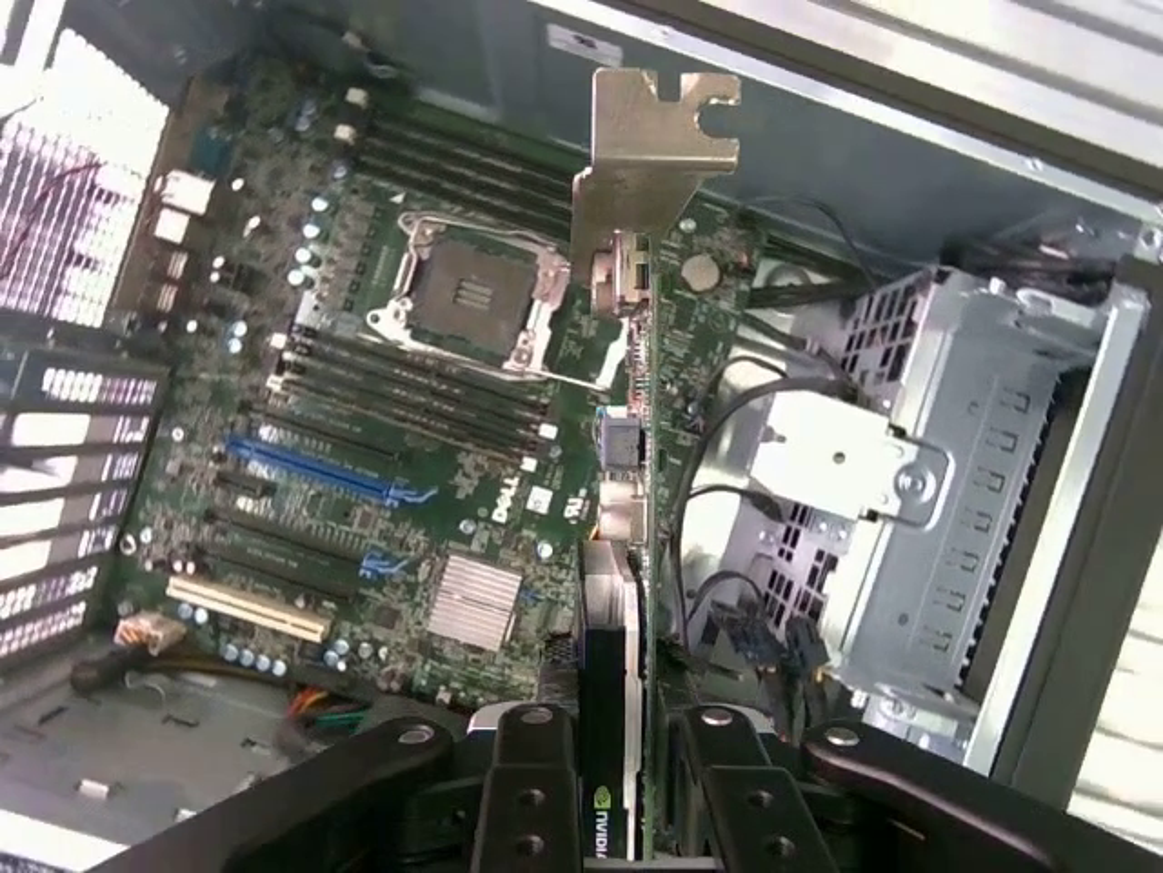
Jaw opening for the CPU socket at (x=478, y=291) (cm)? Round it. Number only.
9

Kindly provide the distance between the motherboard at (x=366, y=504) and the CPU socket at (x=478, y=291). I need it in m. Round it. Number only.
0.13

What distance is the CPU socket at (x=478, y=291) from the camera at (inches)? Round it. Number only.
15

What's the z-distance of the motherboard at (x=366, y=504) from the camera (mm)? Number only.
392

